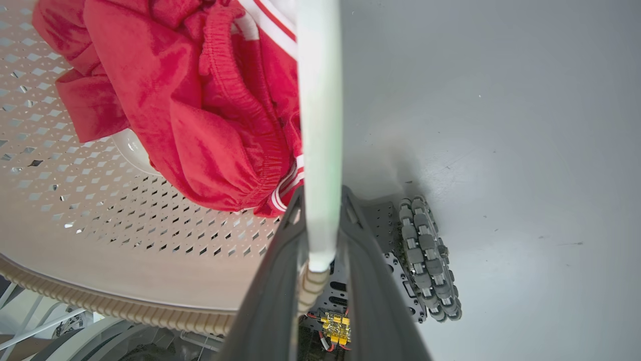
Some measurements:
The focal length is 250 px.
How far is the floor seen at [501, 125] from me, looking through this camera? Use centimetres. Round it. 19 centimetres
